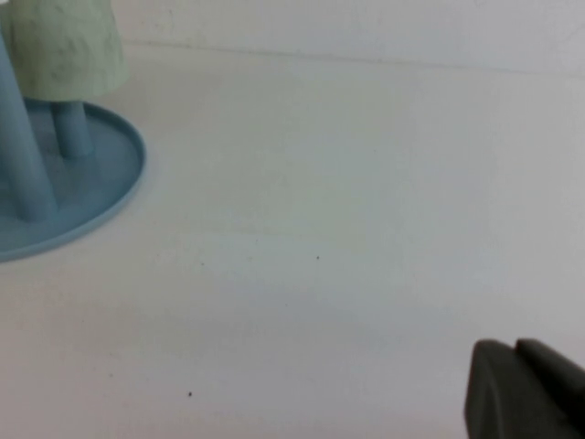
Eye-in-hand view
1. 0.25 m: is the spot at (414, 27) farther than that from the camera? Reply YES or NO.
YES
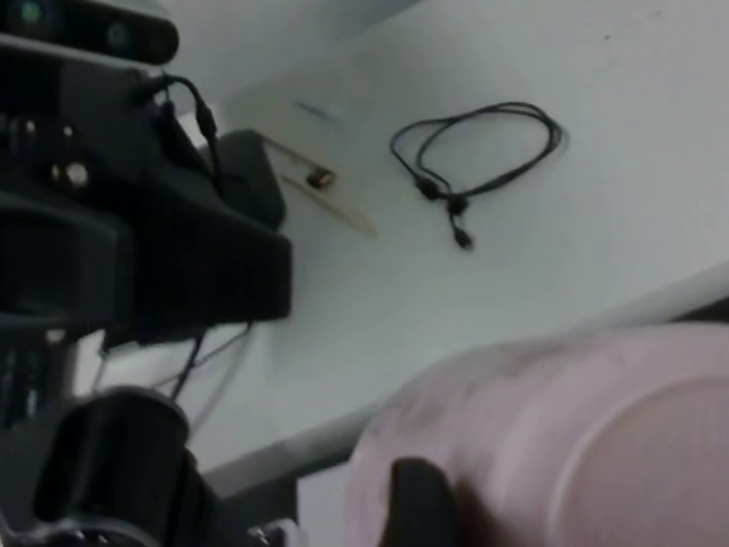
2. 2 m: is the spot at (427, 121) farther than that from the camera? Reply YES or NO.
NO
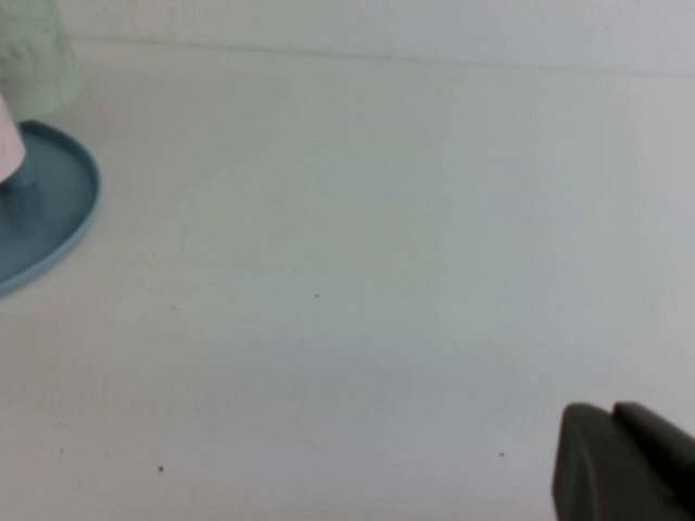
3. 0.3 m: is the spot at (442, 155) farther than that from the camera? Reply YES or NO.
YES
